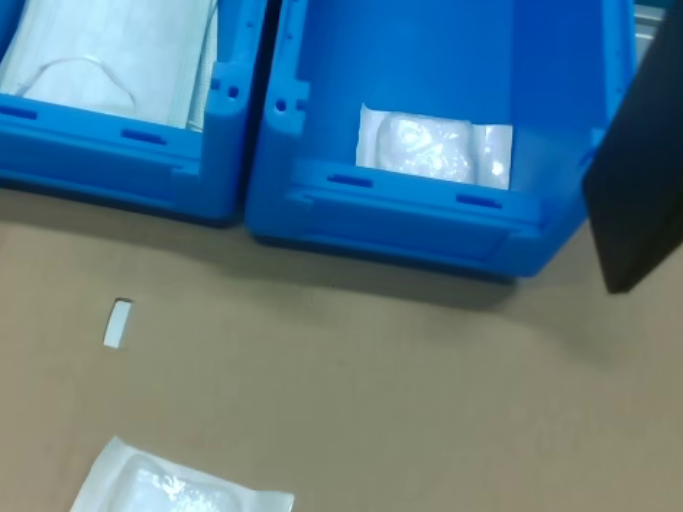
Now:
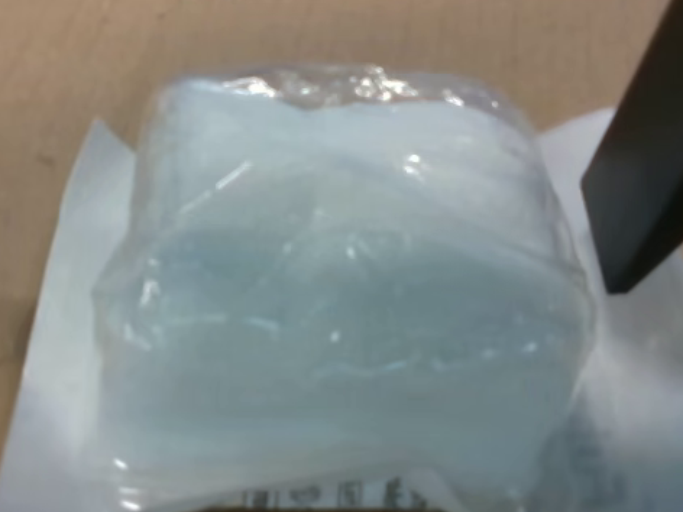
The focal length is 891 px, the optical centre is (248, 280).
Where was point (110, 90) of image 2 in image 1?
[73, 406]
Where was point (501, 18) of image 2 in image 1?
[236, 381]
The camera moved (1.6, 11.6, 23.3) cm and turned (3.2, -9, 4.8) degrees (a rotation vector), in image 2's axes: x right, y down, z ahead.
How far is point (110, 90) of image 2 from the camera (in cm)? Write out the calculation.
In image 1: (73, 406)
Lens distortion: small
With the camera's turn undone = (73, 406) rotated by (-3.2, 9, -4.8) degrees = (227, 463)
Disparity in y = 463 - 90 = 373 px
Pixels from centre = 463 - 280 = 183 px
Depth = (focal length * move down - pixels from centre * move ahead) / disparity = (891 * 11.6 - 183 * 23.3) / 373 = (10335.6 - 4263.9) / 373 = 6071.7 / 373 = 16.3 cm
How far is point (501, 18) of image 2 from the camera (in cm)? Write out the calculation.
In image 1: (236, 381)
Lens distortion: small
With the camera's turn undone = (236, 381) rotated by (-3.2, 9, -4.8) degrees = (388, 428)
Disparity in y = 428 - 18 = 410 px
Pixels from centre = 428 - 280 = 148 px
Depth = (focal length * move down - pixels from centre * move ahead) / disparity = (891 * 11.6 - 148 * 23.3) / 410 = (10335.6 - 3448.4) / 410 = 6887.2 / 410 = 16.8 cm
